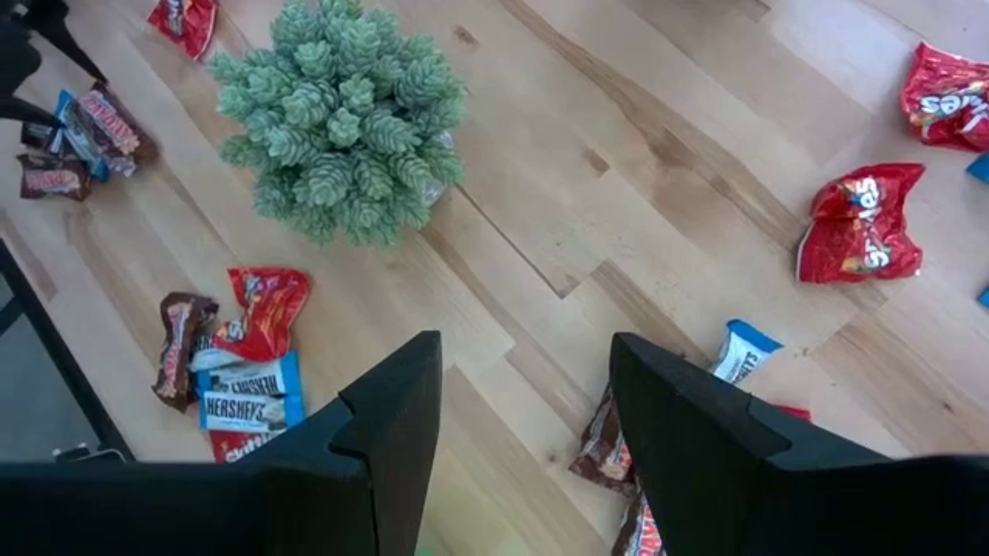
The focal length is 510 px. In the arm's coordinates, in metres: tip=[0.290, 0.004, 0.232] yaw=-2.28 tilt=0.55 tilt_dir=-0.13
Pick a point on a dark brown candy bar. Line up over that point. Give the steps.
Dark brown candy bar: pixel (187, 308)
Where the gripper would land: (621, 334)
Gap right in the image ~ -0.336 m
Gap up in the image ~ 0.017 m
Image right, in the arm's axes = (cos(yaw), sin(yaw)) = (cos(-2.28), sin(-2.28)) = (-0.651, -0.759)
Image up, in the arm's axes = (-sin(yaw), cos(yaw)) = (0.759, -0.651)
Move = gap right * image right + gap up * image up = -0.336 * (-0.651, -0.759) + 0.017 * (0.759, -0.651) = (0.232, 0.244) m
Goal = tip + move = (0.290, 0.004) + (0.232, 0.244) = (0.522, 0.248) m
Length of the move = sqrt(0.232**2 + 0.244**2) = 0.337 m
Lined up before moving (within 0.02 m)? 0.337 >= 0.02, so no
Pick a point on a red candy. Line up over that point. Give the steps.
Red candy: pixel (943, 98)
Where the gripper would land: (621, 334)
Gap right in the image ~ 0.183 m
Gap up in the image ~ 0.136 m
Image right, in the arm's axes = (cos(yaw), sin(yaw)) = (cos(-2.28), sin(-2.28)) = (-0.651, -0.759)
Image up, in the arm's axes = (-sin(yaw), cos(yaw)) = (0.759, -0.651)
Move = gap right * image right + gap up * image up = 0.183 * (-0.651, -0.759) + 0.136 * (0.759, -0.651) = (-0.016, -0.227) m
Goal = tip + move = (0.290, 0.004) + (-0.016, -0.227) = (0.274, -0.223) m
Length of the move = sqrt((-0.016)**2 + (-0.227)**2) = 0.228 m
Lined up before moving (within 0.02 m)? 0.228 >= 0.02, so no
